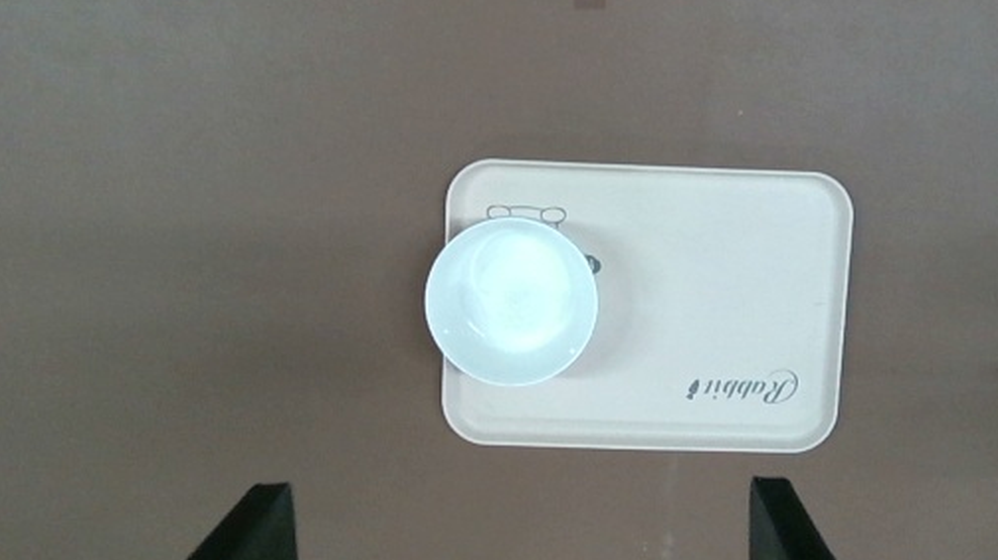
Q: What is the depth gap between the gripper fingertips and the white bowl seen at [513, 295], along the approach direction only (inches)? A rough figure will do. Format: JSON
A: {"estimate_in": 16}
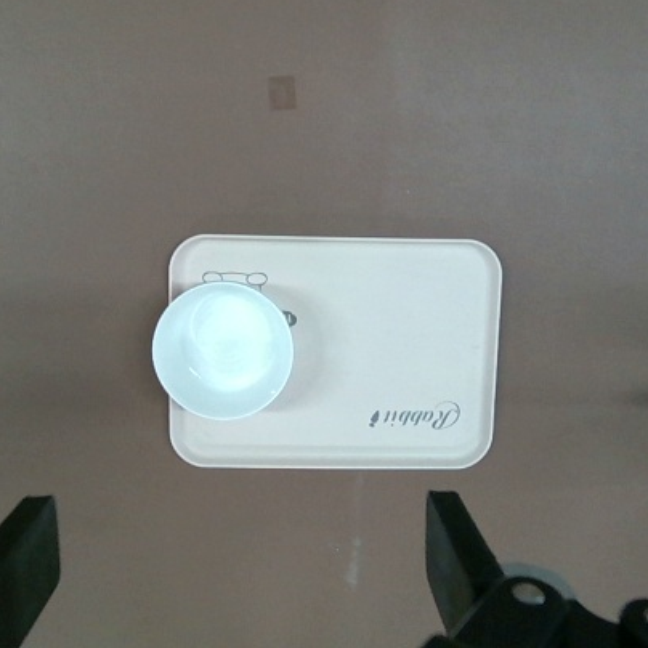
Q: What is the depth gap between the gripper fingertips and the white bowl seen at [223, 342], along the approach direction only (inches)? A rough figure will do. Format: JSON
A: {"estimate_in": 16}
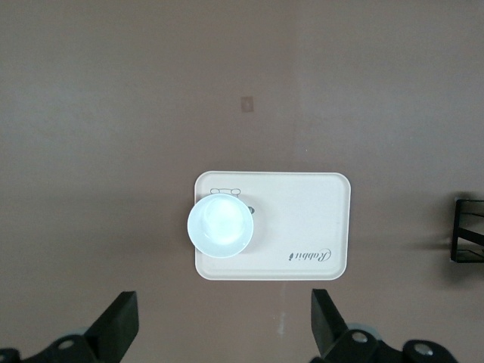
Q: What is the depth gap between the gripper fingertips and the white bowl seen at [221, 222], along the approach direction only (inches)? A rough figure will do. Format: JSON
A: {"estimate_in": 16}
